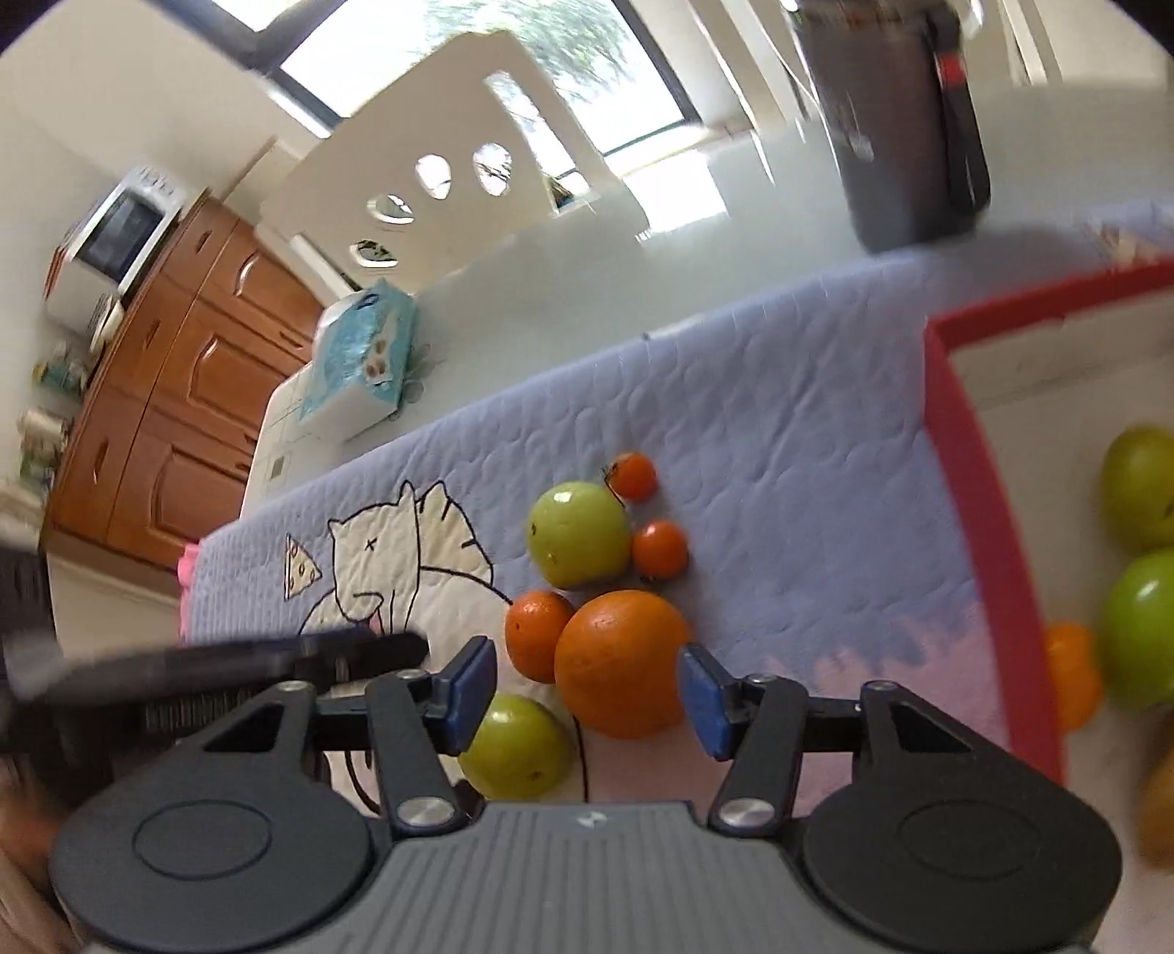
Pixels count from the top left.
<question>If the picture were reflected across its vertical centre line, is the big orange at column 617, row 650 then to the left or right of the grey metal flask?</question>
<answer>right</answer>
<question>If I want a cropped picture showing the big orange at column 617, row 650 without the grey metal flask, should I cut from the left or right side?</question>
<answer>right</answer>
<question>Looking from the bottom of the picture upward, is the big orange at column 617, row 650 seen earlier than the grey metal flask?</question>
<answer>yes</answer>
